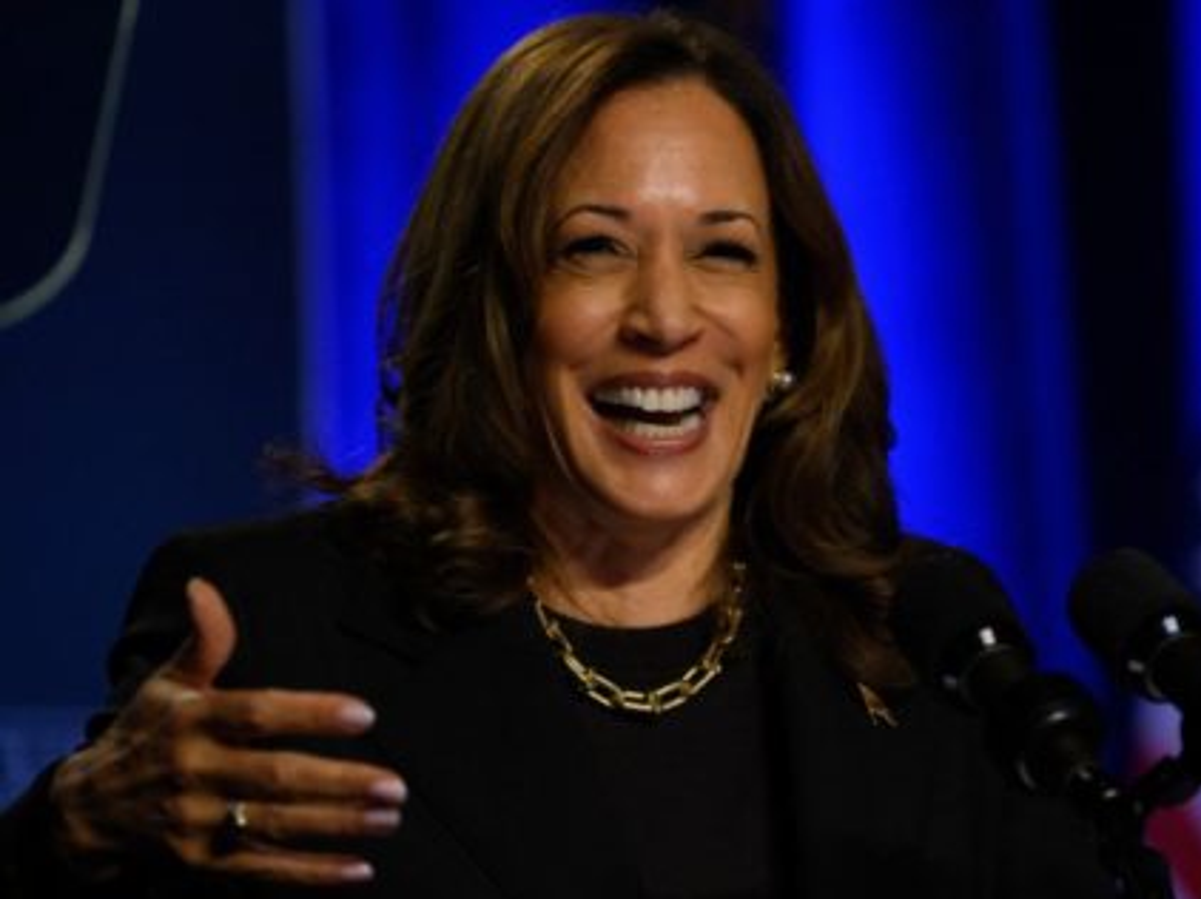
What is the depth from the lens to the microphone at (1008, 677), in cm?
500.7
